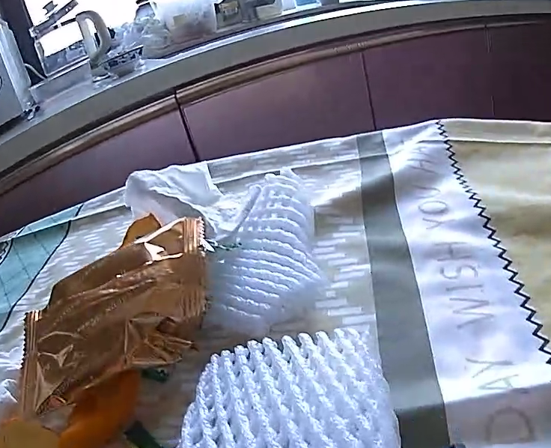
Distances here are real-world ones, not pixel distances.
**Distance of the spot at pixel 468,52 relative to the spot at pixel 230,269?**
89.5 centimeters

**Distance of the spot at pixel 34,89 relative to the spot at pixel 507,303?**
96.3 centimeters

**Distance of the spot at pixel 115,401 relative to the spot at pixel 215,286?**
7.4 centimeters

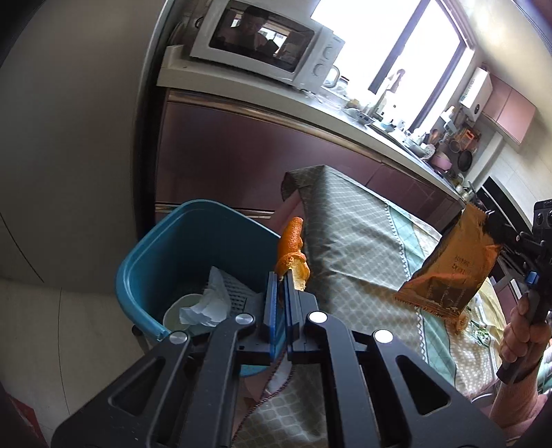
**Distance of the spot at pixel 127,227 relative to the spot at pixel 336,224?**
48.0 centimeters

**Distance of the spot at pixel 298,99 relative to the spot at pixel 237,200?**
33.6 centimeters

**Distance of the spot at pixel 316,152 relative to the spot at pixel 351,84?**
74.7 centimeters

